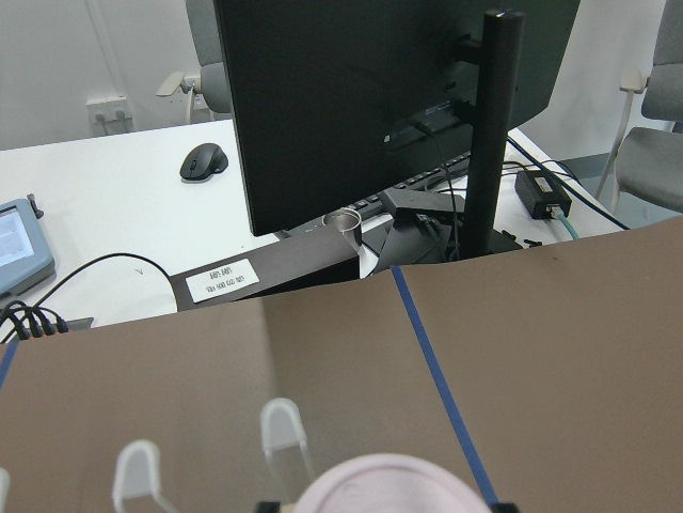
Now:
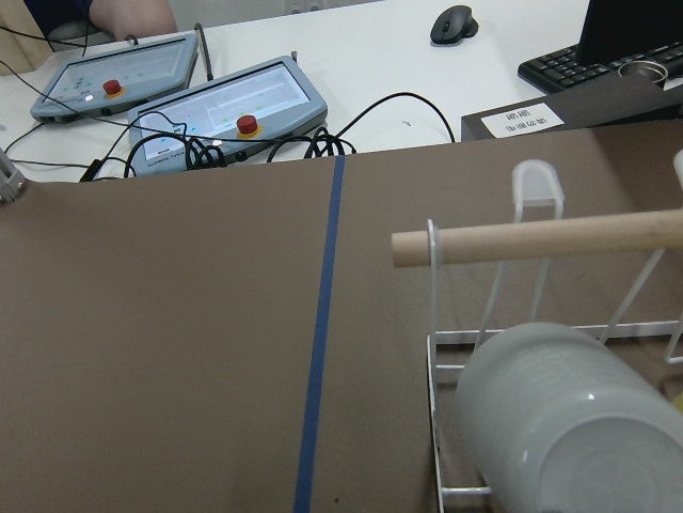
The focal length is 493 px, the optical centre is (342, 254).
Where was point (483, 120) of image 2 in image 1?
[188, 280]
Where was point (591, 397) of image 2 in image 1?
out of view
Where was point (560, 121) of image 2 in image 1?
[256, 278]
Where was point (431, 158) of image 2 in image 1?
[107, 341]
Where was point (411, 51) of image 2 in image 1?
[161, 188]
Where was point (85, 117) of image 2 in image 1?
out of view
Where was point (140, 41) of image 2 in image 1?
out of view
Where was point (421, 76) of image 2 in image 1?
[164, 216]
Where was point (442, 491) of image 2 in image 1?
out of view
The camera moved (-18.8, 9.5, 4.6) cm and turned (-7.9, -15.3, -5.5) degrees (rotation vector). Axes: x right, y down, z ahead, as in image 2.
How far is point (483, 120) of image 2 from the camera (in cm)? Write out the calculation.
Match in image 1: (188, 280)
Lens distortion: small
With the camera's turn undone = (188, 280) rotated by (7.9, 15.3, 5.5) degrees = (326, 204)
Disparity in x = 326 - 483 = -157 px
Pixels from centre = 326 - 342 = -16 px
Depth = (focal length · move right - pixels from centre · move ahead) / disparity = (493 · (-18.8) - (-16) · 4.6) / (-157) = (-9268.4 - (-73.6)) / (-157) = -9194.8 / (-157) = 58.6 cm
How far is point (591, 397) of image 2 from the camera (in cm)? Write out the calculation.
Match in image 1: out of view, so can't triangulate
Depth ≈ 14.3 cm
